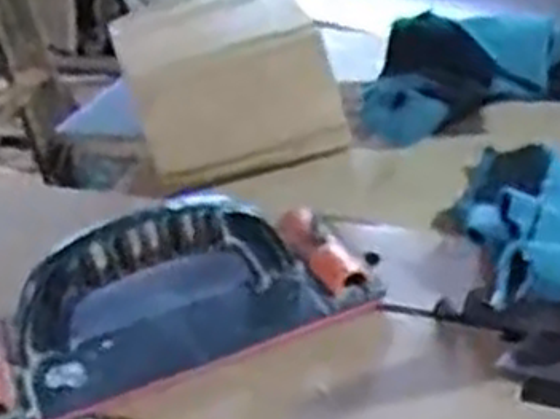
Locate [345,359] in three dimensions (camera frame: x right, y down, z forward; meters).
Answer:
(0.033, 0.076, 0.554)

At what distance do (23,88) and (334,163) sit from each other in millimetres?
1120

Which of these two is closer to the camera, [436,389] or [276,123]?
[436,389]

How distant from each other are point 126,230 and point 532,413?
224 mm

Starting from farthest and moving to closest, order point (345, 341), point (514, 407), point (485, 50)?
point (485, 50)
point (345, 341)
point (514, 407)

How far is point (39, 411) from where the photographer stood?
0.55 meters

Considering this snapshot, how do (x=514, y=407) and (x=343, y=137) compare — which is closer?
(x=514, y=407)

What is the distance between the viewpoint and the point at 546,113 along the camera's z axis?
779 mm

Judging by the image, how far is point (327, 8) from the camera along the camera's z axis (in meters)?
1.26

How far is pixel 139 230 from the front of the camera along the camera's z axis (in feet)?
1.88

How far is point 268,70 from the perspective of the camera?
76.0 centimetres

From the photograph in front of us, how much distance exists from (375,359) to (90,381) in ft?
0.47

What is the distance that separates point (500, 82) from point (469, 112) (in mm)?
38

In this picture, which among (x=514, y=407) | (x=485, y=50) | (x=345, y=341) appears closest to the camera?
(x=514, y=407)

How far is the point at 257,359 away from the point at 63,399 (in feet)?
0.32

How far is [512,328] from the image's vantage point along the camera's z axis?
1.812ft

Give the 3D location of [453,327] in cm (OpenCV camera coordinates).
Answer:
(9.0, 6.1, 56.1)

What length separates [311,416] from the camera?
0.52 metres

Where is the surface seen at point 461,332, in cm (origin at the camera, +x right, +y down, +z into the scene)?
(9.3, 6.3, 55.7)

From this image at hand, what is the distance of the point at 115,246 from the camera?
57.1cm

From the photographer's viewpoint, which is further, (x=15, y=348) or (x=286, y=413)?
(x=15, y=348)

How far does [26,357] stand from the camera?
0.58 meters

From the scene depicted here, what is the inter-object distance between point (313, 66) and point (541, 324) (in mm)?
287
